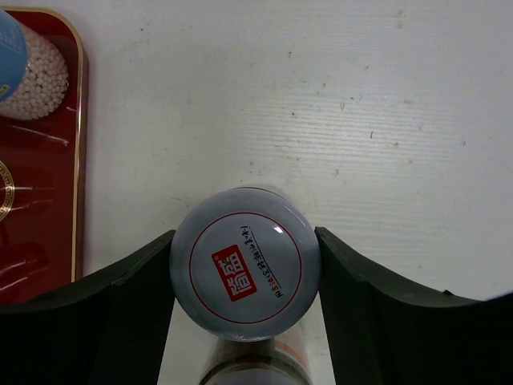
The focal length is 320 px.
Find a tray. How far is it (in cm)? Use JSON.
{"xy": [43, 150], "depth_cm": 22.0}
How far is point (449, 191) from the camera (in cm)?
21.4
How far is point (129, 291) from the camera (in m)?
0.089
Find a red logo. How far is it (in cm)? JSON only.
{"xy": [228, 261], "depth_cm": 12.1}
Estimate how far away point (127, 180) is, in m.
0.221
